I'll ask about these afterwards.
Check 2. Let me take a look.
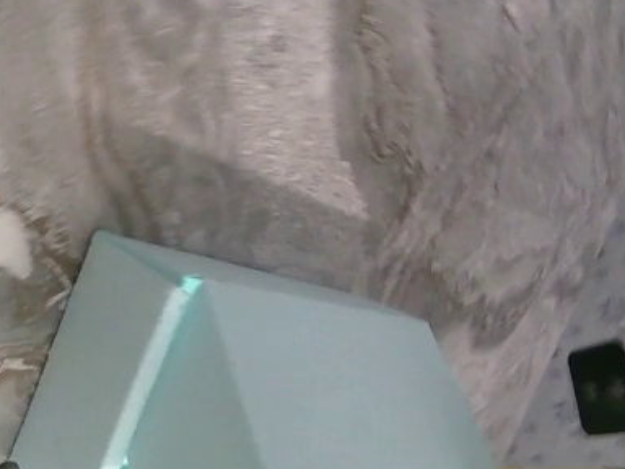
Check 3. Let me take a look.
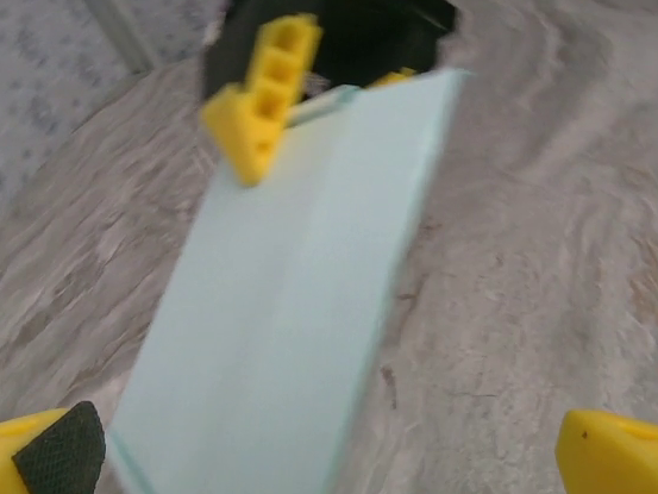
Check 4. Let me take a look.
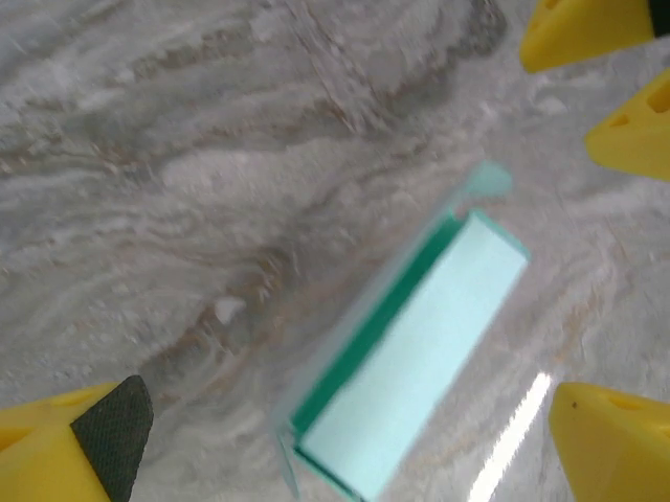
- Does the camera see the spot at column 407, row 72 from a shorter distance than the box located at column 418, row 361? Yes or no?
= no
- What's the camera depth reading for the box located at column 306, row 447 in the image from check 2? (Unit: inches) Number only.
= 6.1
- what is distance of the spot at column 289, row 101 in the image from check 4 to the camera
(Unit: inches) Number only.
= 14.6
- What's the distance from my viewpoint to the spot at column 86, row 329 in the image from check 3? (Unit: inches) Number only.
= 13.2
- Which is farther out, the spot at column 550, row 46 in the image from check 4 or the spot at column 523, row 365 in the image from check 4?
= spot at column 523, row 365 in the image from check 4
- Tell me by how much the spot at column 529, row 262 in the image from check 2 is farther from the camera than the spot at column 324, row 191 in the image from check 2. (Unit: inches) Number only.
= 8.9
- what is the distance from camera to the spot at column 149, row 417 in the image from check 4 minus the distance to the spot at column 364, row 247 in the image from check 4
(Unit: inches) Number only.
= -9.0
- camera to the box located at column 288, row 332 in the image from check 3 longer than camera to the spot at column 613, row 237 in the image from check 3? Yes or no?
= no
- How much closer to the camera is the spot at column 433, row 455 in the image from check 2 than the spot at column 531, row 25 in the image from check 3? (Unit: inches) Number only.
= 7.8
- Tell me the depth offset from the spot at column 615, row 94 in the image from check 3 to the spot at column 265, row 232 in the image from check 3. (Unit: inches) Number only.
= -5.7
